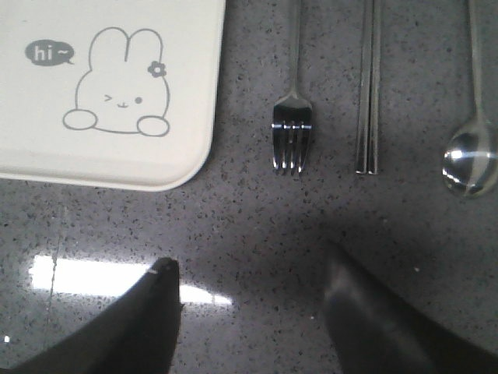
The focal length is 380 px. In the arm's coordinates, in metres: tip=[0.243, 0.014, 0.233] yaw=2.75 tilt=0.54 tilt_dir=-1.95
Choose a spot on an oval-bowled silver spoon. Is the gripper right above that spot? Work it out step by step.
Oval-bowled silver spoon: at (471, 156)
Going straight down, the gripper lands at: (256, 265)
Offset right in the image ≈ 0.136 m
Offset up in the image ≈ 0.065 m
Image right, in the arm's axes = (cos(yaw), sin(yaw)) = (cos(2.75), sin(2.75)) = (-0.924, 0.382)
Image up, in the arm's axes = (-sin(yaw), cos(yaw)) = (-0.382, -0.924)
Move = offset right × image right + offset up × image up = 0.136 × (-0.924, 0.382) + 0.065 × (-0.382, -0.924) = (-0.150, -0.008) m
Target = tip + move = (0.243, 0.014) + (-0.150, -0.008) = (0.093, 0.006) m
Distance to move = √((-0.150)² + (-0.008)²) = 0.150 m
Lined up (within 0.02 m)? 0.150 ≥ 0.02, so no
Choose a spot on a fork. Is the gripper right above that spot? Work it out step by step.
Fork: at (291, 126)
Going straight down, the gripper lands at: (256, 265)
Offset right in the image ≈ 0.024 m
Offset up in the image ≈ 0.084 m
Image right, in the arm's axes = (cos(yaw), sin(yaw)) = (cos(2.75), sin(2.75)) = (-0.924, 0.382)
Image up, in the arm's axes = (-sin(yaw), cos(yaw)) = (-0.382, -0.924)
Move = offset right × image right + offset up × image up = 0.024 × (-0.924, 0.382) + 0.084 × (-0.382, -0.924) = (-0.054, -0.068) m
Target = tip + move = (0.243, 0.014) + (-0.054, -0.068) = (0.189, -0.054) m
Distance to move = √((-0.054)² + (-0.068)²) = 0.087 m
Lined up (within 0.02 m)? 0.087 ≥ 0.02, so no
